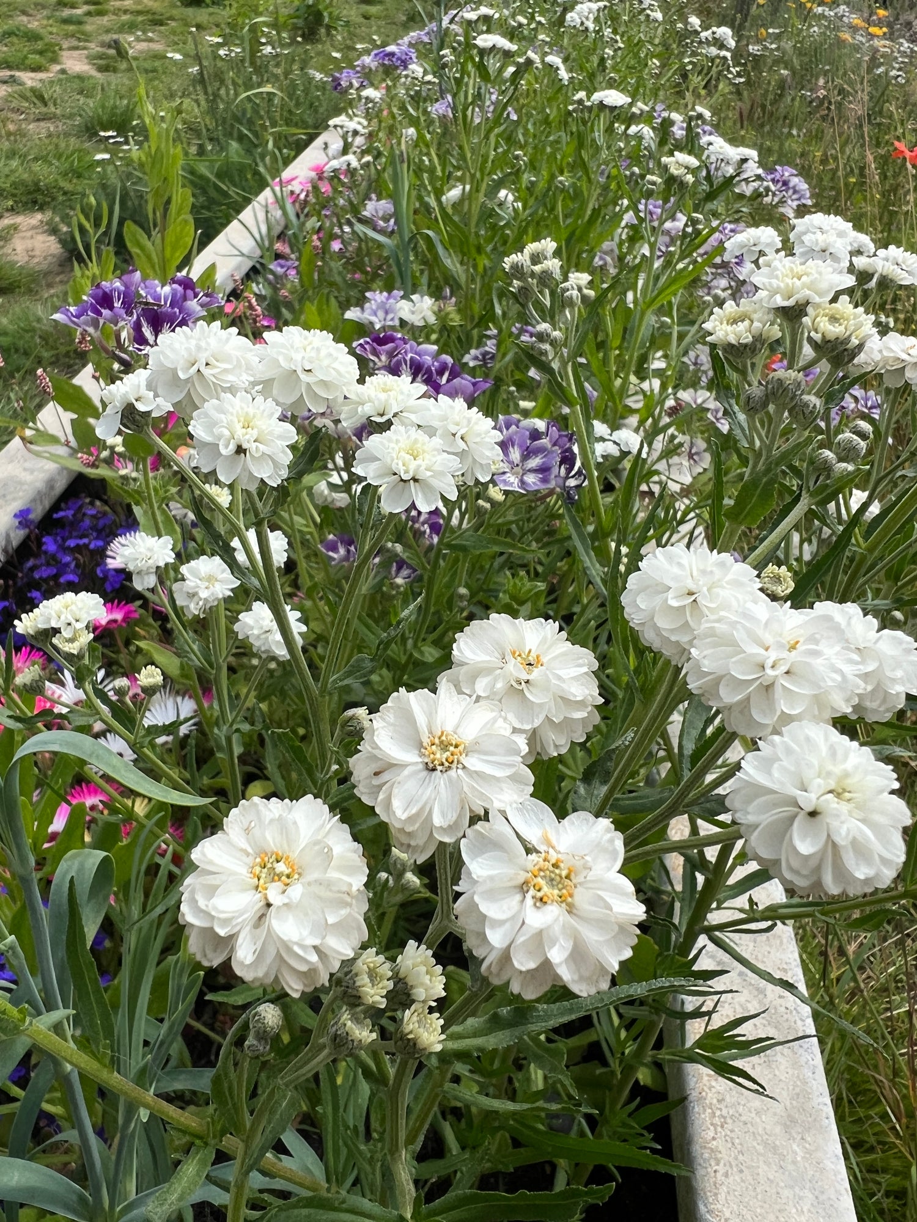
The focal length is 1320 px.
Operator: What does the violet flower cluster located at column 138, row 308 measure lengthwise? A rough figure will do.
Robot: Roughly 3 centimeters at its longest.
Operator: Can you tell how far the violet flower cluster located at column 138, row 308 is from the camera? A rough figure will do.
Robot: Roughly 25 centimeters from the viewpoint.
